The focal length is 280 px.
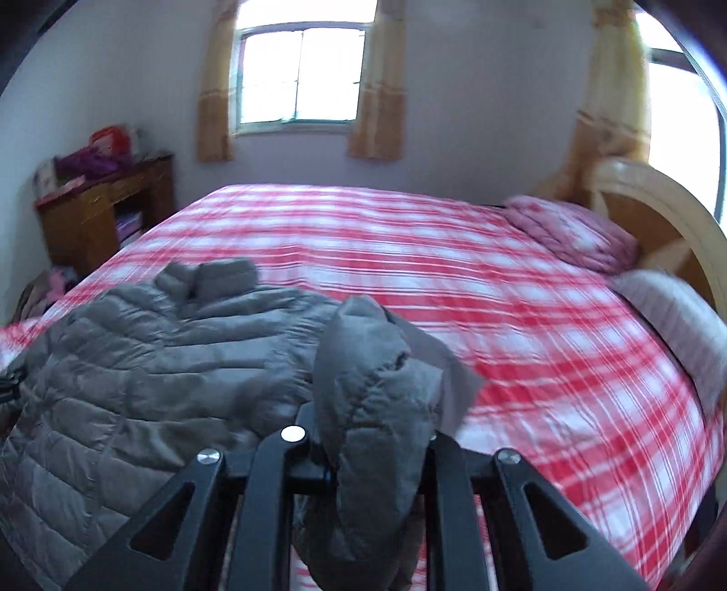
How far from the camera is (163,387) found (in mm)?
245

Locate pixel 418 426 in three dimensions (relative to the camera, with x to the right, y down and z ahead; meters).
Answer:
(0.018, 0.033, 0.074)

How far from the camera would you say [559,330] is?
1.474 feet

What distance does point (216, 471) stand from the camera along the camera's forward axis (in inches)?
2.39

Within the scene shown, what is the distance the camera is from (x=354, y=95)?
1.729 metres

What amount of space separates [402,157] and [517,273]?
1.669 metres

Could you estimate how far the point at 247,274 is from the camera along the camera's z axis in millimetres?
448

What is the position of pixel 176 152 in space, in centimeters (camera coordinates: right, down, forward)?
(-153.6, -135.9, 175.2)

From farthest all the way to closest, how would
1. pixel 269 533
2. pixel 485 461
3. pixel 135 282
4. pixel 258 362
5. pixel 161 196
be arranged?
pixel 161 196, pixel 135 282, pixel 258 362, pixel 485 461, pixel 269 533

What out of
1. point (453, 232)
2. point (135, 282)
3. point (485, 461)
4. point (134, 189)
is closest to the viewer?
point (485, 461)

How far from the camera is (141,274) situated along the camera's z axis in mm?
490

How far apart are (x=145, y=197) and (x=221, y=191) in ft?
3.694

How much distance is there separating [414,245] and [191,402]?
0.640m

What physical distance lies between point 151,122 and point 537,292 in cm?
293.1

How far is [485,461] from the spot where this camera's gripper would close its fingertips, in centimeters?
7.1

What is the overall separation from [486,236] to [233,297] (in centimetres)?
84.0

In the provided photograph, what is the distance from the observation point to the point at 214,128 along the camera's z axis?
163.4 centimetres

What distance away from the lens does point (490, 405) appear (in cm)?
30.8

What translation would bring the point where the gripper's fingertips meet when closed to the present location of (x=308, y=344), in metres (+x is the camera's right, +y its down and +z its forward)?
(-0.054, 0.002, 0.183)

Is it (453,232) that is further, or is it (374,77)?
(374,77)

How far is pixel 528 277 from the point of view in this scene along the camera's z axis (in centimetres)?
63.9

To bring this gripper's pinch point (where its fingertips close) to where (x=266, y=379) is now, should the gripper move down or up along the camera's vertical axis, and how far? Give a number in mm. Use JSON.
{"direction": "down", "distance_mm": 31}

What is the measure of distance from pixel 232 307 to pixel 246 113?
222.4cm

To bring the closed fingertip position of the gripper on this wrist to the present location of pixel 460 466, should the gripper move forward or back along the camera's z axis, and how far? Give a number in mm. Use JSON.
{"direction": "back", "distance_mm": 64}

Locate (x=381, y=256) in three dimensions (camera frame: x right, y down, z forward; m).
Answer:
(0.060, -0.124, 0.637)

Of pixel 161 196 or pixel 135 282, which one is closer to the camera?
pixel 135 282

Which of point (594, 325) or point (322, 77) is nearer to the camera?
point (594, 325)
